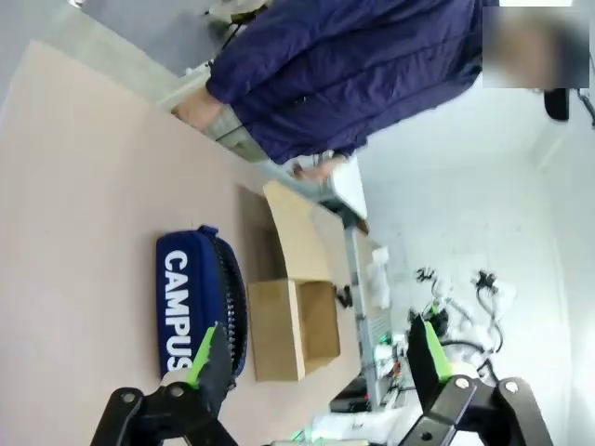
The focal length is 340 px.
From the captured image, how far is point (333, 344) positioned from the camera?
0.77 meters

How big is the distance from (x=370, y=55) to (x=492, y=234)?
325.8cm

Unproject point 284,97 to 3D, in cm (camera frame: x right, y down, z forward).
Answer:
(-2.8, -27.7, 67.4)

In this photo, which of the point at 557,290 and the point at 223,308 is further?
the point at 557,290

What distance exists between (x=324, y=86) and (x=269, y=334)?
1.634ft

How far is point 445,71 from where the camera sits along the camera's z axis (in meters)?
0.63

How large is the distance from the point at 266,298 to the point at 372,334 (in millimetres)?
1720

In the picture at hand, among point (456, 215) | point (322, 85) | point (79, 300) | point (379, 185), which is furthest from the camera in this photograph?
point (379, 185)

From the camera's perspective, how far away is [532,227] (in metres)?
3.00

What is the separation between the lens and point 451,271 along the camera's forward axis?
3306 millimetres

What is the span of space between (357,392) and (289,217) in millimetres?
1937

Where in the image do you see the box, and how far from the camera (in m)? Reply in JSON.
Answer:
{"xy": [293, 327], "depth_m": 0.567}

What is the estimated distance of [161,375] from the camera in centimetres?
38.0

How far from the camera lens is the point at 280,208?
0.66 metres

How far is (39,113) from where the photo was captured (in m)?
0.28

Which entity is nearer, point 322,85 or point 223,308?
point 223,308

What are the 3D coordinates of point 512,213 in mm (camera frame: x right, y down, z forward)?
(2302, -160, 3106)

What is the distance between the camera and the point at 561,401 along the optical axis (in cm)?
251.0
